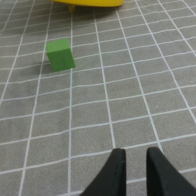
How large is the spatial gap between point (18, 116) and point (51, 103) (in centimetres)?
4.5

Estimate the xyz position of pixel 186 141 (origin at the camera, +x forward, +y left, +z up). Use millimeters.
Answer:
(257, -95, -47)

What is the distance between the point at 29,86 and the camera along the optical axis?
387 mm

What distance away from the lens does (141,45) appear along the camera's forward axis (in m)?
0.426

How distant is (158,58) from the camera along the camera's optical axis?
1.264 feet

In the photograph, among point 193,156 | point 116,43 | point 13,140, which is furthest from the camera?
point 116,43

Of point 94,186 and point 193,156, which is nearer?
point 94,186

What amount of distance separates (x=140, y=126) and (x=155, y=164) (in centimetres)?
19.4

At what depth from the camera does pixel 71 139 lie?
0.290 m

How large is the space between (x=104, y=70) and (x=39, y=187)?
0.657 ft

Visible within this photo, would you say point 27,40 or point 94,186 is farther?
point 27,40

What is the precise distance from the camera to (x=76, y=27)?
52.0cm

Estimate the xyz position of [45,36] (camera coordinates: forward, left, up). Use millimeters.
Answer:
(509, 102, 122)

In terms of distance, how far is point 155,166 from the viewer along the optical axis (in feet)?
0.302

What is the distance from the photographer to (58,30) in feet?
1.721

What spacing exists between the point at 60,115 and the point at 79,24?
10.62 inches

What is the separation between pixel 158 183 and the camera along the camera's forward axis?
82mm

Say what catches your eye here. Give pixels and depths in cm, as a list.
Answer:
- green cube [60,58]: 39.3 cm
